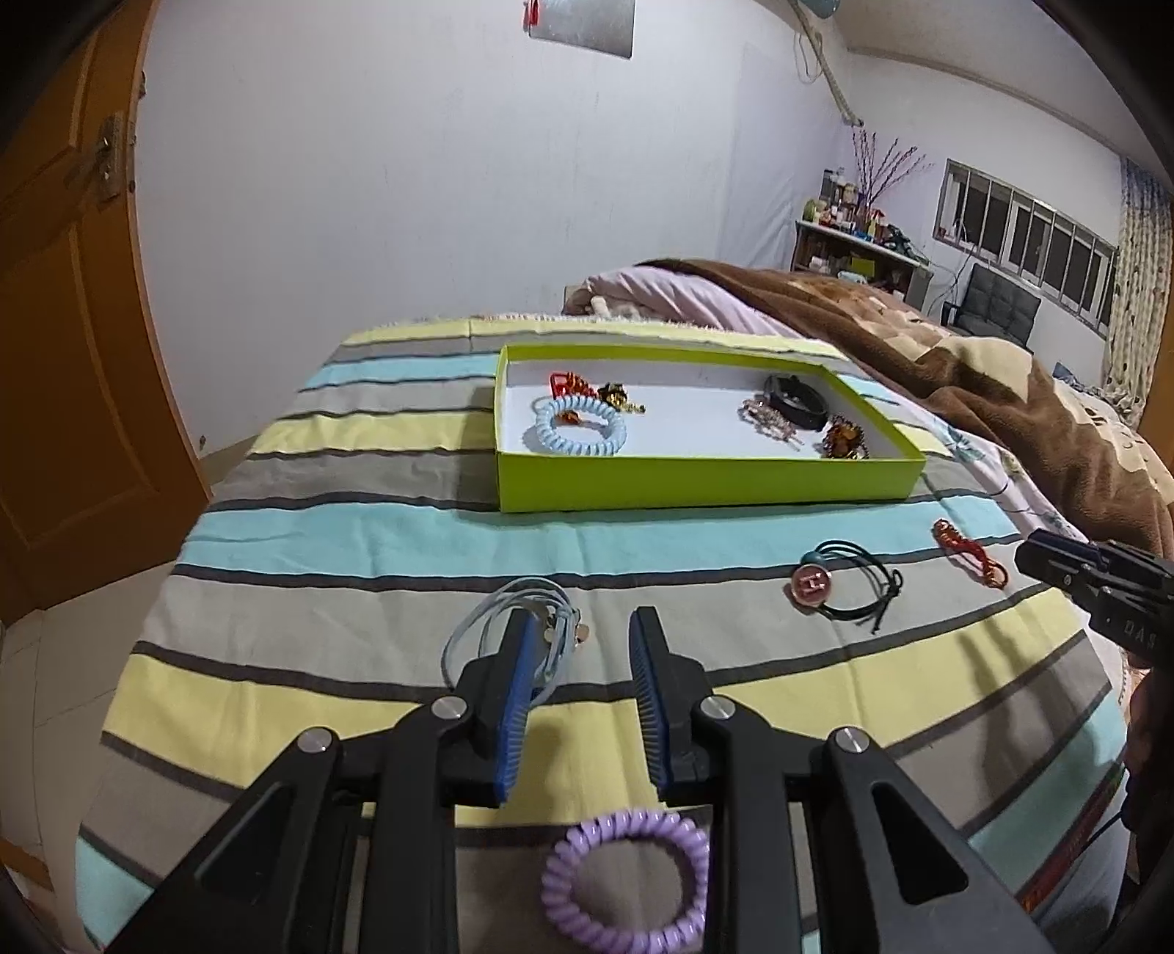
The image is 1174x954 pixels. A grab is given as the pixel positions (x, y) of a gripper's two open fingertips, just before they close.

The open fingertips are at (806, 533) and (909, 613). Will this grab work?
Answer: Yes

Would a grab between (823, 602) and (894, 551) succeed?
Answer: No

